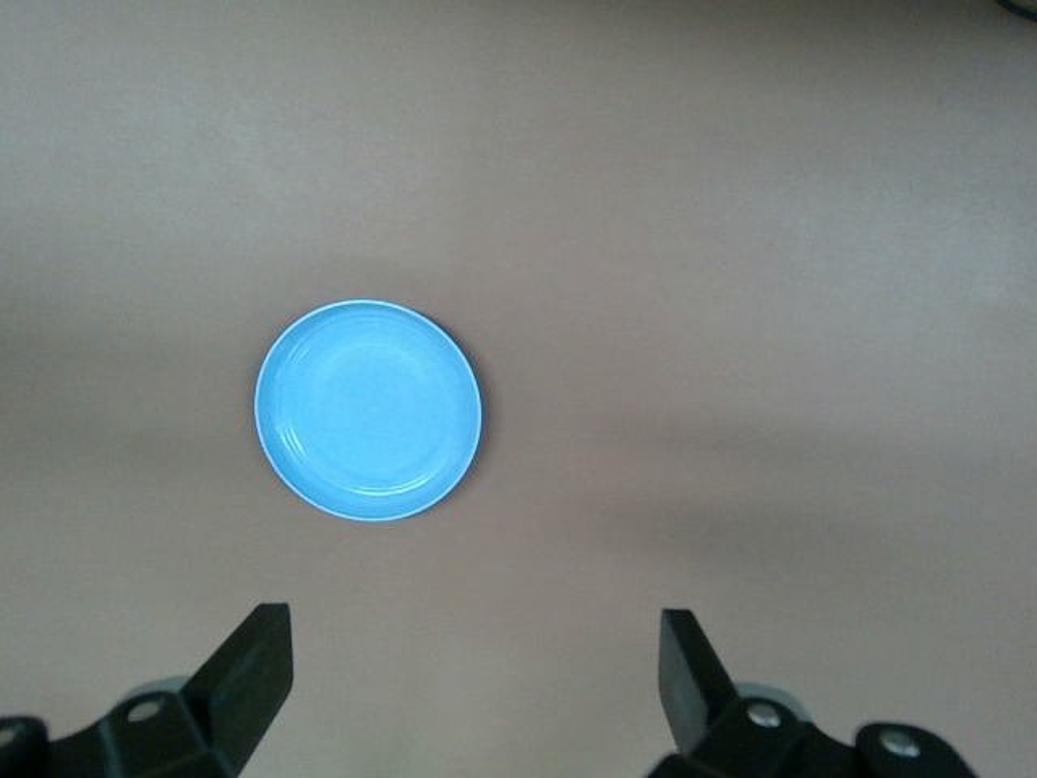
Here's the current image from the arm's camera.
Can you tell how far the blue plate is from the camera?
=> 560 mm
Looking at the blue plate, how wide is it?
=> 198 mm
